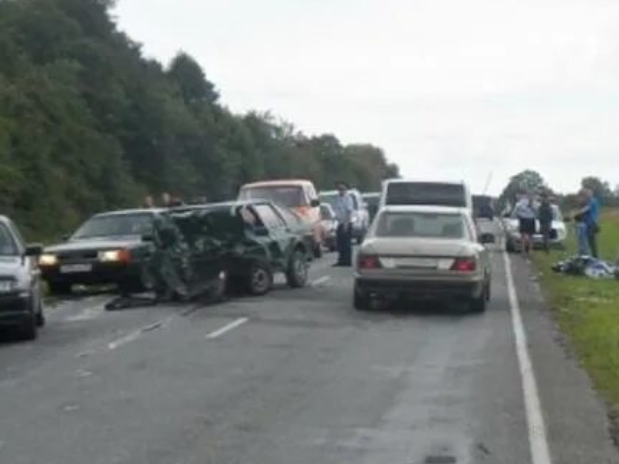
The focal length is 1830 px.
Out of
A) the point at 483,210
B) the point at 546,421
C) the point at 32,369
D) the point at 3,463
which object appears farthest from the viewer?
the point at 483,210

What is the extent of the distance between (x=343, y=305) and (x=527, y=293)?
504cm

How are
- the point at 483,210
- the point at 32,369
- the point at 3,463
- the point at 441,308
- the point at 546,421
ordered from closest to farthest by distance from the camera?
the point at 3,463
the point at 546,421
the point at 32,369
the point at 441,308
the point at 483,210

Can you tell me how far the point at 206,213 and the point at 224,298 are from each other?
4.38 ft

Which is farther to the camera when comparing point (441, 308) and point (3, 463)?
point (441, 308)

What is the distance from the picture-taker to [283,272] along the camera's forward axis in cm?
3017

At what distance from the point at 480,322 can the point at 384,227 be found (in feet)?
8.66

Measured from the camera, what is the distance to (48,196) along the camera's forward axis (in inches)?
2473

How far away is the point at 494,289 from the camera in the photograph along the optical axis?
103ft

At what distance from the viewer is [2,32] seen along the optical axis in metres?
73.3

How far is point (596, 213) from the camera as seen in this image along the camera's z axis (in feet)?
121

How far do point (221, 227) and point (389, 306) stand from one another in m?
3.26

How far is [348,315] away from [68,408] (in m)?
10.4

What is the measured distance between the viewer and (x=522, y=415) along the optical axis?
47.4 feet

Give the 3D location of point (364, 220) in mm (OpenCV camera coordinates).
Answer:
(1248, -262, 42099)

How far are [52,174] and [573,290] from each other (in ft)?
118

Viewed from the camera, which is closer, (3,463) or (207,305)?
(3,463)

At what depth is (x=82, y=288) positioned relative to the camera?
102 ft

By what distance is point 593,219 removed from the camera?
121 ft

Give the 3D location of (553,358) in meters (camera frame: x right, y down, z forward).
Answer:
(2.56, 1.33, 19.38)

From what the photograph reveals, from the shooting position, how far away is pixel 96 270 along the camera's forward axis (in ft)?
96.2

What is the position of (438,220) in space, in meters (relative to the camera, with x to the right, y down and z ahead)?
(1.82, -0.16, 26.02)

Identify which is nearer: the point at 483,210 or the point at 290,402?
the point at 290,402
